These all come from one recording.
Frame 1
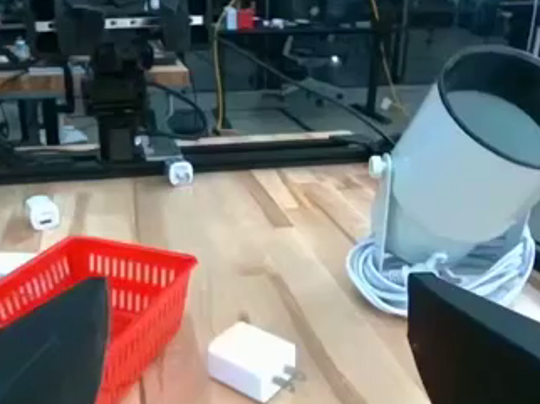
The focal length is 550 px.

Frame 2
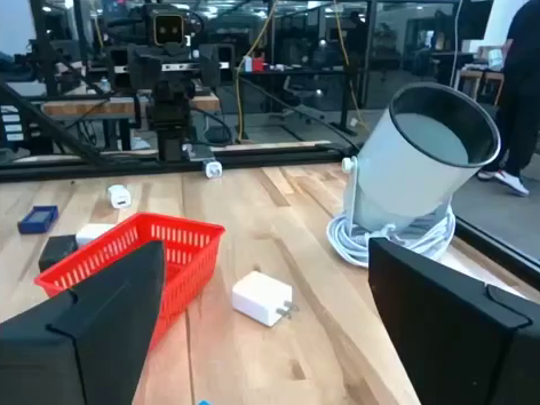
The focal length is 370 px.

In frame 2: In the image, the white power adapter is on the left.
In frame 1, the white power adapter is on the left.
